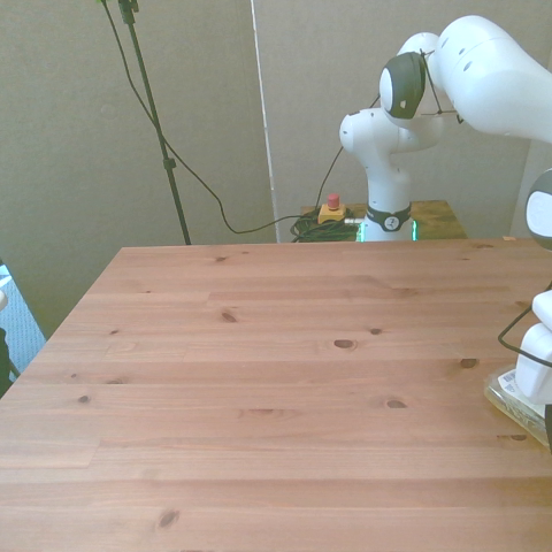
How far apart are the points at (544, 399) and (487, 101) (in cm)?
37.3
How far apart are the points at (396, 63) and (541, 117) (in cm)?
25.4
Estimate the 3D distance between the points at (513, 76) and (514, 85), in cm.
1.1
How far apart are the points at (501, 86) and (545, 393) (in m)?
0.375
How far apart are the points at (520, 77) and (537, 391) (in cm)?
38.0
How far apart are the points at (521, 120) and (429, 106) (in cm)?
19.2
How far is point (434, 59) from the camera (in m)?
0.687
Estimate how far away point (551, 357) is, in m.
0.424
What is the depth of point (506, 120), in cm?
59.3
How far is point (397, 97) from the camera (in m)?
0.731
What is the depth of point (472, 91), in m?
0.592
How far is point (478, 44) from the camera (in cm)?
59.5
